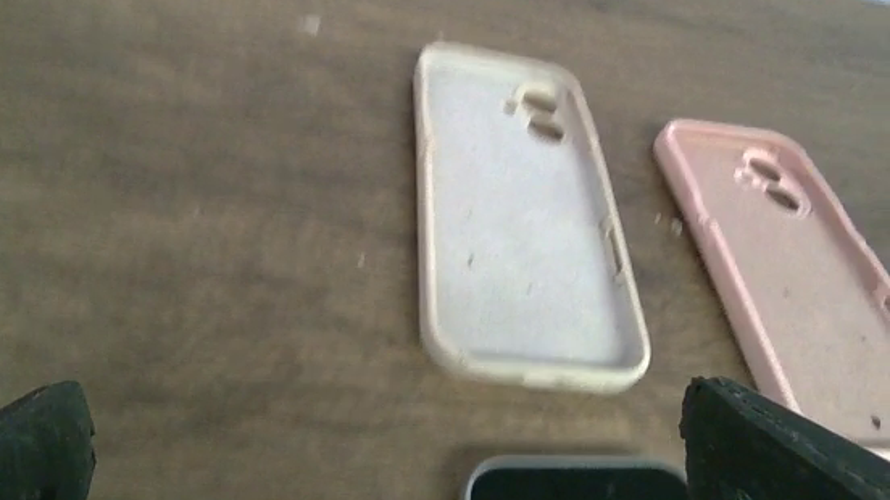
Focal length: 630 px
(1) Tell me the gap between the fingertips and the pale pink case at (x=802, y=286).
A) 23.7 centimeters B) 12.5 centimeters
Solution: A) 23.7 centimeters
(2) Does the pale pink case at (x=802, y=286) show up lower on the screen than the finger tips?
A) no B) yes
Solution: A) no
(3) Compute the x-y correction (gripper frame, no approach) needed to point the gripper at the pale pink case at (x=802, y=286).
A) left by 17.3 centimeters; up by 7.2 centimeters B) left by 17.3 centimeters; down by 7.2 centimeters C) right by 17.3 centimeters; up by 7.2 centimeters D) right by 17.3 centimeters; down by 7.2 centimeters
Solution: D) right by 17.3 centimeters; down by 7.2 centimeters
